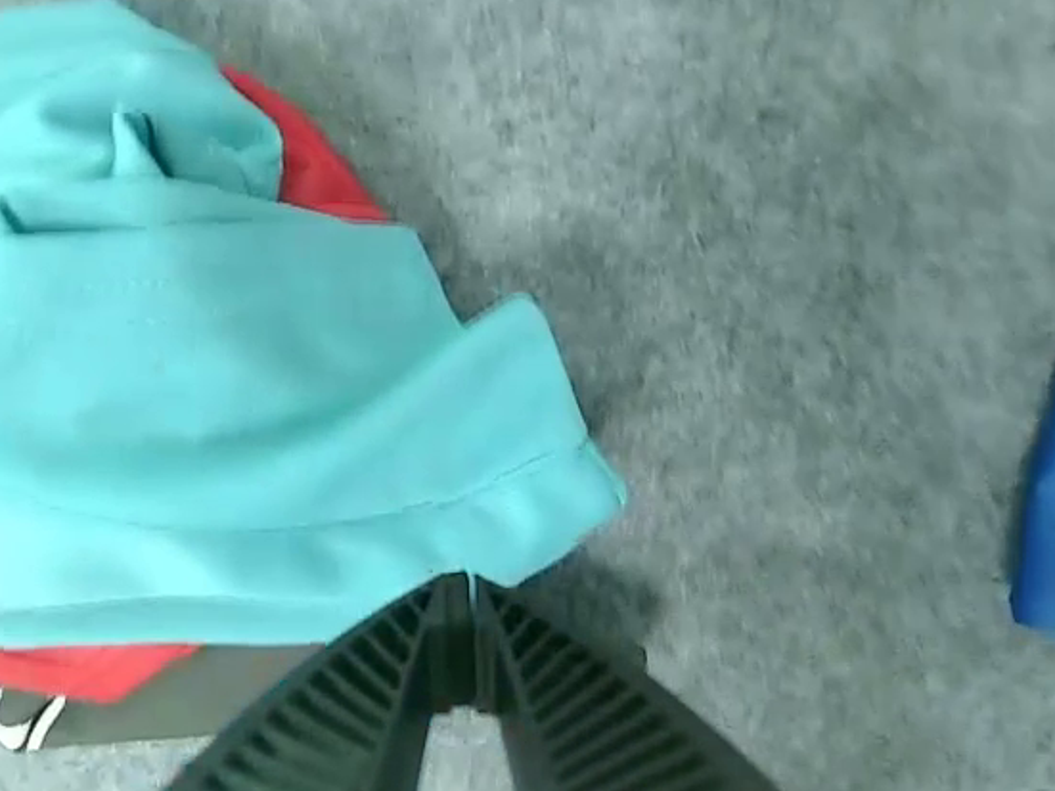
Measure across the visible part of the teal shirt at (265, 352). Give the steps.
True size ≈ 11.8 cm
Edges: (261, 111), (270, 643)
Size in pixels = sqrt((270 - 261)^2 + (643 - 111)^2) = 532 px
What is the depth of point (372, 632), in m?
0.115
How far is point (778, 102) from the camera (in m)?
0.237
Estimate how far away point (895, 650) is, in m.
0.258
